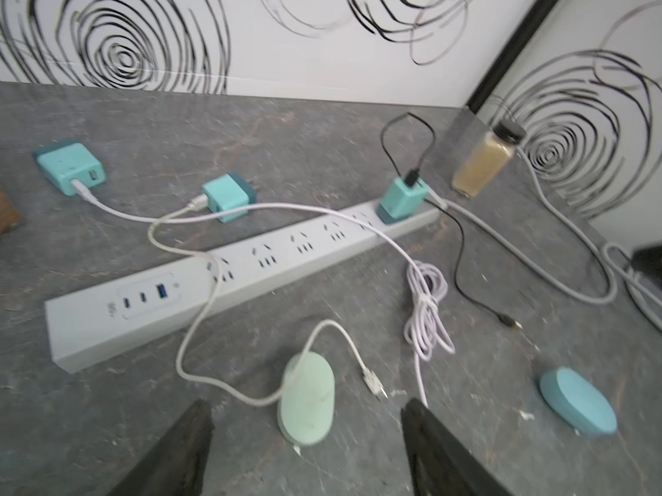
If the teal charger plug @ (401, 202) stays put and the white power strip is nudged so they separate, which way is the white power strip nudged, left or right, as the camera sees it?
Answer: Left
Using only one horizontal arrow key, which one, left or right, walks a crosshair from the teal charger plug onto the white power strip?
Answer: Left
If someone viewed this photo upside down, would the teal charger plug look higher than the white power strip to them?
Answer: No
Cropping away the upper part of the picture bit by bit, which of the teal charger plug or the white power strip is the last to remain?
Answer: The white power strip
